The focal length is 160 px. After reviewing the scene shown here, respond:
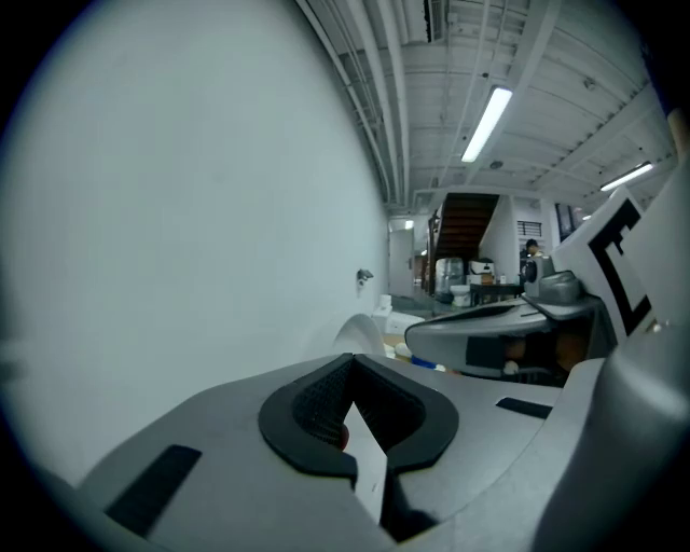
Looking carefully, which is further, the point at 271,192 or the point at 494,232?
the point at 494,232

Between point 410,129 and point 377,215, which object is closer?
point 410,129

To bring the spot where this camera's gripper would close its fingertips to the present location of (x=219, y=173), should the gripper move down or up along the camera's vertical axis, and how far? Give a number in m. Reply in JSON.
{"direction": "up", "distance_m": 0.291}

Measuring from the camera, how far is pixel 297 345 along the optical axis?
600 millimetres

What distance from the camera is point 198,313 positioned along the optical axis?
263mm

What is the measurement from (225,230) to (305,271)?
1.214 ft

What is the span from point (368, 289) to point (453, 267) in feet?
9.244

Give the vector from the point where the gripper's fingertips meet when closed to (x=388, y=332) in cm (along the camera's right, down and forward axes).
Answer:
(31.3, 42.0, 118.4)

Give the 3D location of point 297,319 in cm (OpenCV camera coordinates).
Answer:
(-20.4, 17.1, 60.5)

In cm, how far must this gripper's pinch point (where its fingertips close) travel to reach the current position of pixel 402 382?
4.4

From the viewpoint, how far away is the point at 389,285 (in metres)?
4.593

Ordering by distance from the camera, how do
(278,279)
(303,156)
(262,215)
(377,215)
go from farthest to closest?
(377,215) → (303,156) → (278,279) → (262,215)

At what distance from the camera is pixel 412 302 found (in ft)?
12.313

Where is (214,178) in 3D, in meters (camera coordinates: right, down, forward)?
(-0.305, -0.219, 0.272)

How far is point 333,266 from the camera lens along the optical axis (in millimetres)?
934

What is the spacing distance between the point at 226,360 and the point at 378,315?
3.534 ft

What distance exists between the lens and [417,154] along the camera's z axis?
2041 mm

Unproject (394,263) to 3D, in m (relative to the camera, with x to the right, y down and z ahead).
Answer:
(1.255, -0.341, 4.540)

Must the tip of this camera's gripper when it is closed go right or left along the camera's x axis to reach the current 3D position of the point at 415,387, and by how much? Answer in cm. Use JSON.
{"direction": "right", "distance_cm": 2.3}

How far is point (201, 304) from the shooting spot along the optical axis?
10.59 inches

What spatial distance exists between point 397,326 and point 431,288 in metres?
3.109

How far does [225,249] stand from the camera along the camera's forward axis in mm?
326

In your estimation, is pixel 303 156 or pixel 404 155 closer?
pixel 303 156

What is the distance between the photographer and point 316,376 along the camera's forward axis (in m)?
0.075

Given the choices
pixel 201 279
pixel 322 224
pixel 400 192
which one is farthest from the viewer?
pixel 400 192

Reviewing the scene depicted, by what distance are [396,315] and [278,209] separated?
1977mm

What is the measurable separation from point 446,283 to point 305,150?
3901 millimetres
